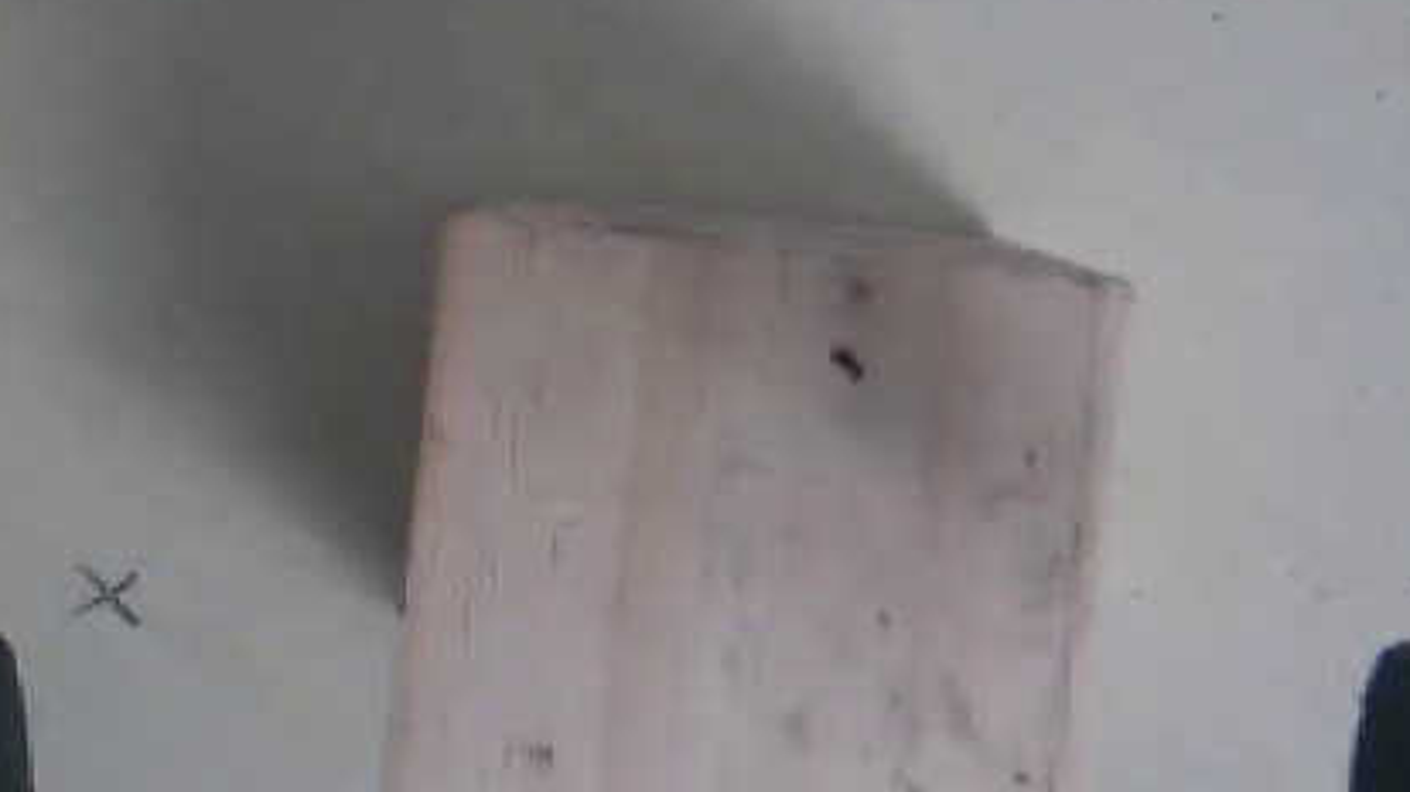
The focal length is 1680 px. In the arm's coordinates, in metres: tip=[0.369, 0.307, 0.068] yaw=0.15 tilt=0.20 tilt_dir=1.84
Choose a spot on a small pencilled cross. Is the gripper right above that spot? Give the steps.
Small pencilled cross: at (107, 602)
Going straight down, the gripper lands at: (684, 633)
Gap right in the picture ~ -0.073 m
Gap up in the picture ~ -0.023 m
Picture right, in the arm's axes = (cos(yaw), sin(yaw)) = (cos(0.15), sin(0.15)) = (0.989, 0.149)
Picture up, in the arm's axes = (-sin(yaw), cos(yaw)) = (-0.149, 0.989)
Move = gap right * picture right + gap up * picture up = -0.073 * (0.989, 0.149) + (-0.023) * (-0.149, 0.989) = (-0.069, -0.034) m
New position = tip + move = (0.369, 0.307) + (-0.069, -0.034) = (0.300, 0.273) m
Distance to move = sqrt((-0.069)**2 + (-0.034)**2) = 0.077 m
Lined up (within 0.02 m)? 0.077 >= 0.02, so no
